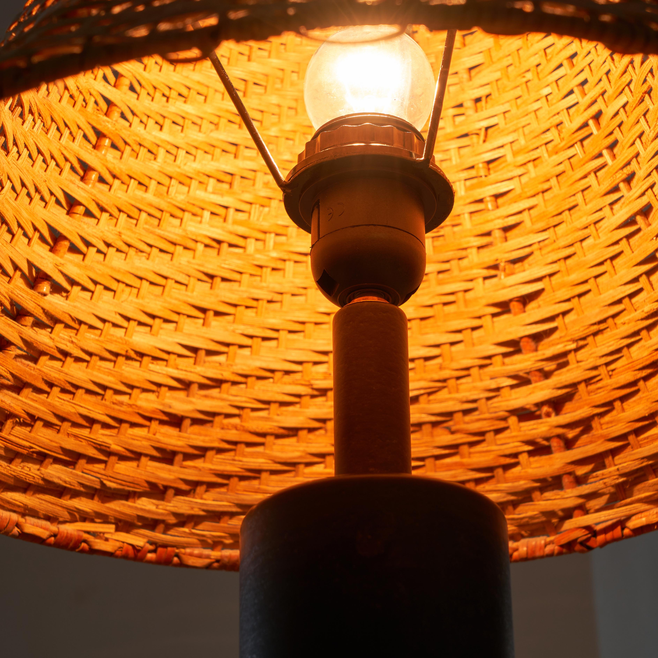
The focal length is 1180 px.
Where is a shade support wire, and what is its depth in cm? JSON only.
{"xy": [247, 120], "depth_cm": 39.7}
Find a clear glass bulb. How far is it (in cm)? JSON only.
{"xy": [368, 76], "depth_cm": 42.9}
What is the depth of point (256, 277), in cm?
50.5
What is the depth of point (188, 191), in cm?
49.6
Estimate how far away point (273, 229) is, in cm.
51.2
